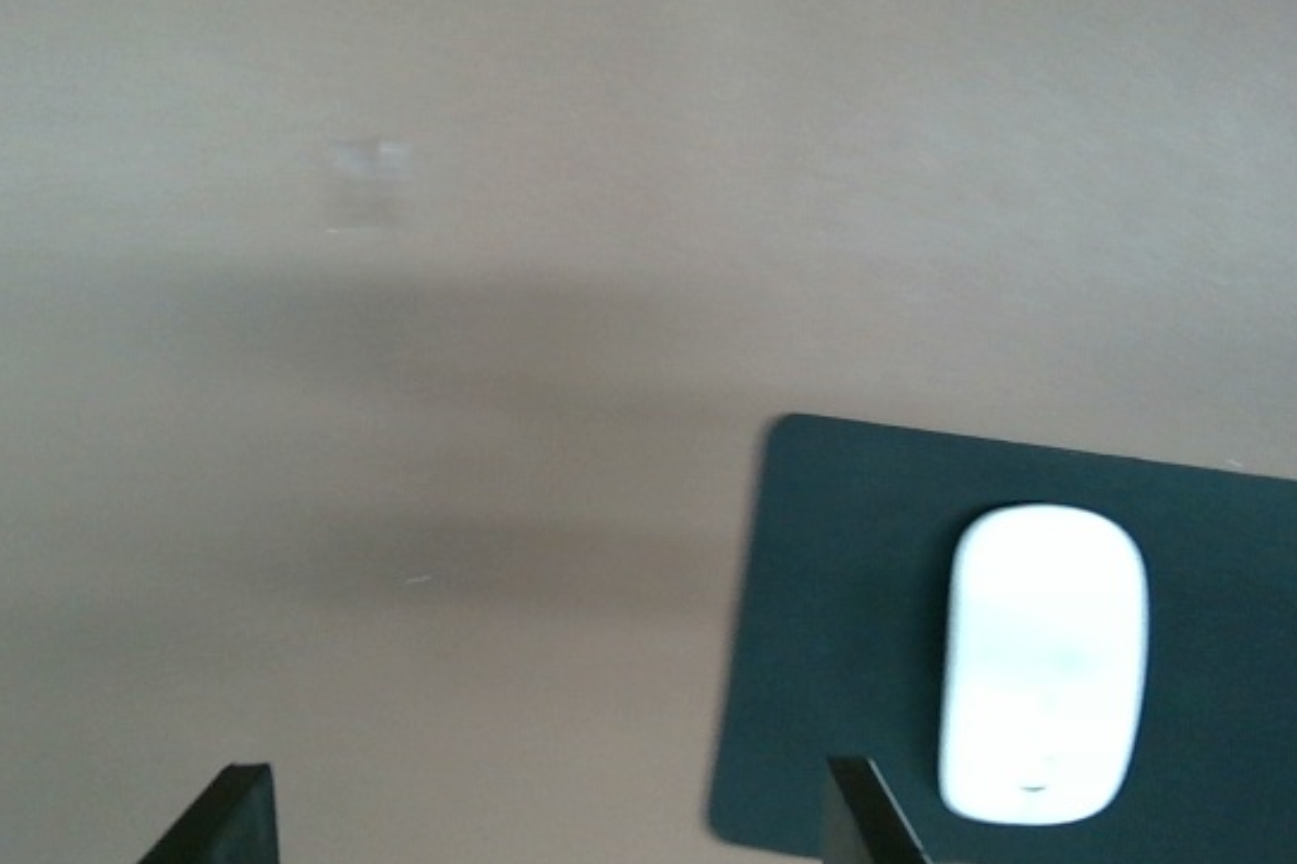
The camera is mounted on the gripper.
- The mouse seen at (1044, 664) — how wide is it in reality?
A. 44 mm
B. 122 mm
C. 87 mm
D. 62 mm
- D. 62 mm
